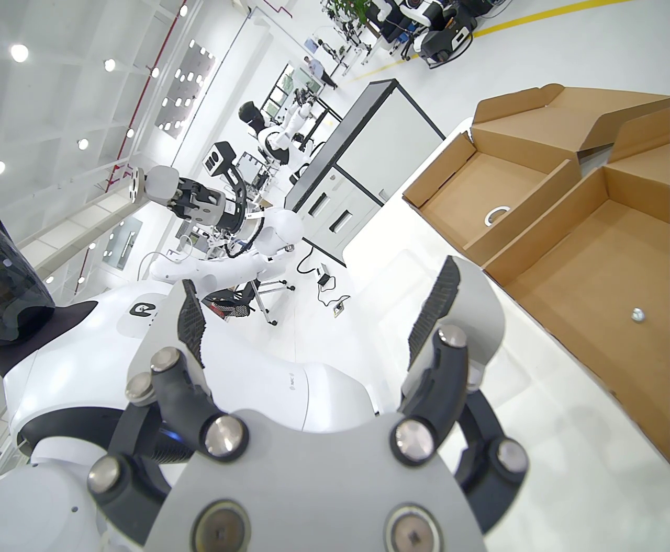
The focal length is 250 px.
Prompt: How far is it from the point at 115,105 over to the point at 181,135?
[A] 1.0ft [B] 8.4ft [C] 2.1ft [D] 4.2ft
Response: D

Prompt: I'd like the distance from the camera to the point at 381,166.
[A] 5.2ft [B] 3.4ft [C] 2.2ft
Response: B

Prompt: What's the depth to the point at 115,105?
[A] 3.7ft [B] 15.4ft [C] 9.6ft [D] 6.0ft
Response: B

Prompt: Okay, how far behind the point at 301,313 does the point at 181,135 sit?
[A] 14.8ft [B] 8.8ft [C] 5.3ft
Response: B

